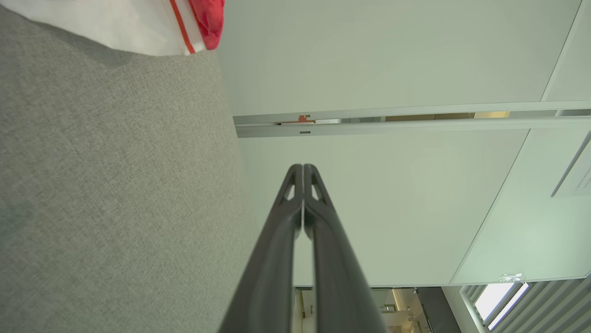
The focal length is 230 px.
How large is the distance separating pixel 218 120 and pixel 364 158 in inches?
23.14

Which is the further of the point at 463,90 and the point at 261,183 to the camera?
the point at 261,183

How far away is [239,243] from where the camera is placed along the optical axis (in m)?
0.410

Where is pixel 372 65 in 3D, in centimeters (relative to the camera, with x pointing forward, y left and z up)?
(64.8, -22.3, 26.8)

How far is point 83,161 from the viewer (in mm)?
142

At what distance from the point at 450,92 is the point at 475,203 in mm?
500

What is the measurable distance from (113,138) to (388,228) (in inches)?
40.17

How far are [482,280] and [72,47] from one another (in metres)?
1.601

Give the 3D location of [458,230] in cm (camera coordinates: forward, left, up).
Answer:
(95.4, -70.4, -30.9)

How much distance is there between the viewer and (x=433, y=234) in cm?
97.7

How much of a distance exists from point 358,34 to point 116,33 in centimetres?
60.4

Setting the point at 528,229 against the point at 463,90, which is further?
the point at 528,229

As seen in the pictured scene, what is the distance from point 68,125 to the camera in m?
0.133

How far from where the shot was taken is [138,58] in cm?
19.0

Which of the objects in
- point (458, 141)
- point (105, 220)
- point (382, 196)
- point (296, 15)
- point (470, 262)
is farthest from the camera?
point (470, 262)

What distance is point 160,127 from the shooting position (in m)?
0.215

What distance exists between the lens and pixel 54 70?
125 mm

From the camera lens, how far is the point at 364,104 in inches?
27.90

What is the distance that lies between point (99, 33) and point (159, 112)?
82 millimetres

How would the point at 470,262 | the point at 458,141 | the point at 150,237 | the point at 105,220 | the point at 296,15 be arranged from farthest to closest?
the point at 470,262
the point at 458,141
the point at 296,15
the point at 150,237
the point at 105,220

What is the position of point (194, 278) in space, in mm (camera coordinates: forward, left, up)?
(260, 117, -140)

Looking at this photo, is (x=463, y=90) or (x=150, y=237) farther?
(x=463, y=90)

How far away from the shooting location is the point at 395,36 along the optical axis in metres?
0.605
